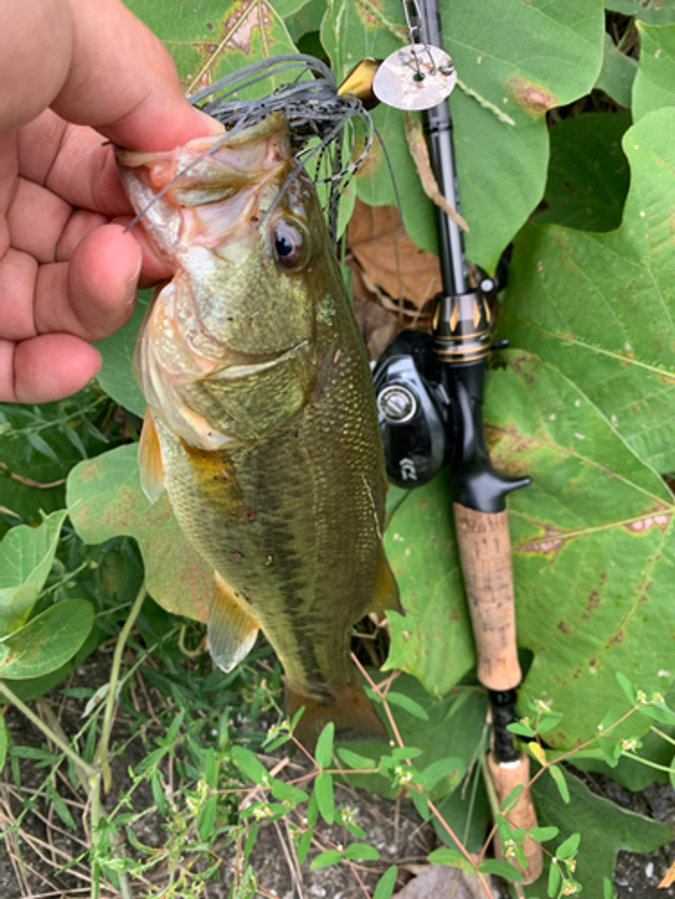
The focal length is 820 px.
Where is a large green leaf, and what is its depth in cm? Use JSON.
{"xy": [143, 522], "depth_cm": 35.6}
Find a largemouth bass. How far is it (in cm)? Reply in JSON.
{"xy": [265, 414], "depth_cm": 26.1}
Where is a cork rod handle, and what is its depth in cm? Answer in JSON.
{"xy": [490, 594], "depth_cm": 38.0}
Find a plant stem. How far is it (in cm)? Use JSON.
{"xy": [114, 687], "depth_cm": 37.5}
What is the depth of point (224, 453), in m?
0.267
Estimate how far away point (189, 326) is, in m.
0.244
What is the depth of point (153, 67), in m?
0.234
